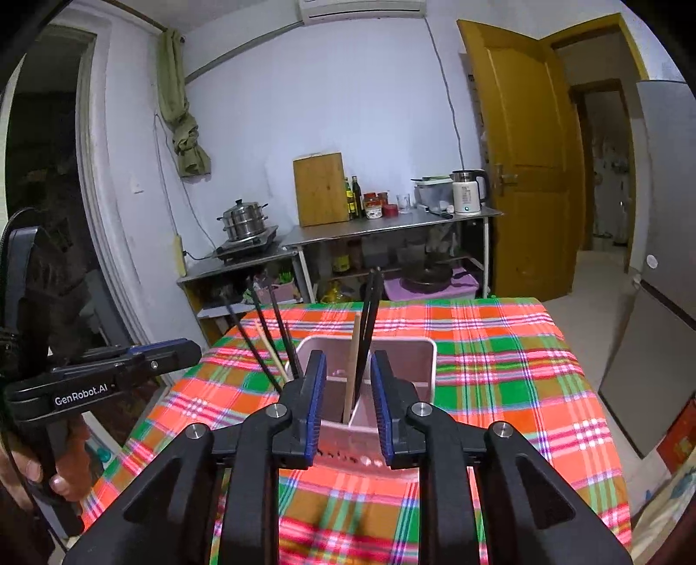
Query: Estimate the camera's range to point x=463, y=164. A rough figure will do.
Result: 154 cm
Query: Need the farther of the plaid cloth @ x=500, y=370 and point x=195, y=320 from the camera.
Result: point x=195, y=320
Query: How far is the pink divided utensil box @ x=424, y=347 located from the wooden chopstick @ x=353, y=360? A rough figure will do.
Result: 8 cm
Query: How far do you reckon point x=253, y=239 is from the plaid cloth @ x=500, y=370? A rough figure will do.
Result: 130 cm
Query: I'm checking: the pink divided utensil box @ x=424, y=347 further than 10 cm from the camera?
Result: yes
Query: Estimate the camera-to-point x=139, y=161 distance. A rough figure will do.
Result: 98 cm
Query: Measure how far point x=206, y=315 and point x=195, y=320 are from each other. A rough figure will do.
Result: 9 cm
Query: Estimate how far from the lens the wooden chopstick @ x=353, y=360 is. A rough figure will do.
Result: 24 cm
